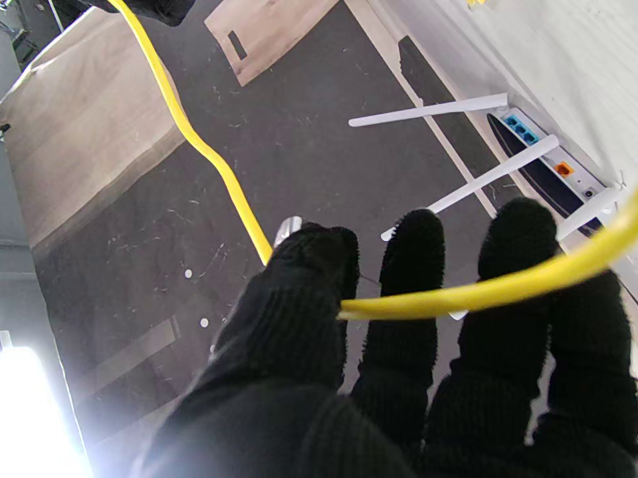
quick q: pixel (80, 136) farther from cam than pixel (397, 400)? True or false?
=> True
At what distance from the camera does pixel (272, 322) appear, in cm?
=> 7.2 centimetres
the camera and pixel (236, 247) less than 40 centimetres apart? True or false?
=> False
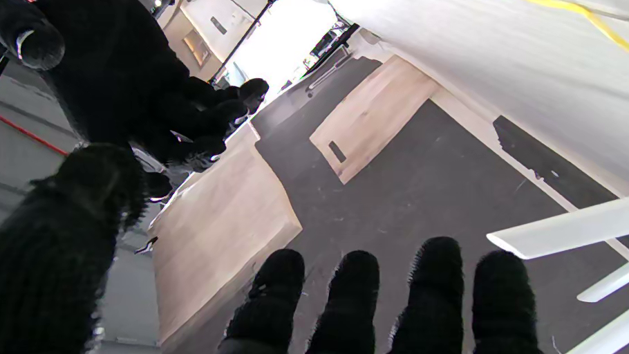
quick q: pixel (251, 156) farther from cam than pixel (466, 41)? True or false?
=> True
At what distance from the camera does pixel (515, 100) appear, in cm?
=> 58.7 centimetres
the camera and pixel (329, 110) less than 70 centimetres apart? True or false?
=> False
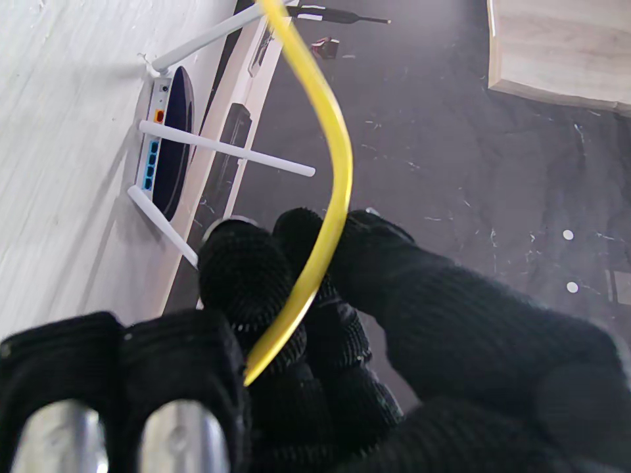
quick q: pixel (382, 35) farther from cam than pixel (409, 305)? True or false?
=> True
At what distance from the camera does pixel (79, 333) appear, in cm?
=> 6.1 centimetres
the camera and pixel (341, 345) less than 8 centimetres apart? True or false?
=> False
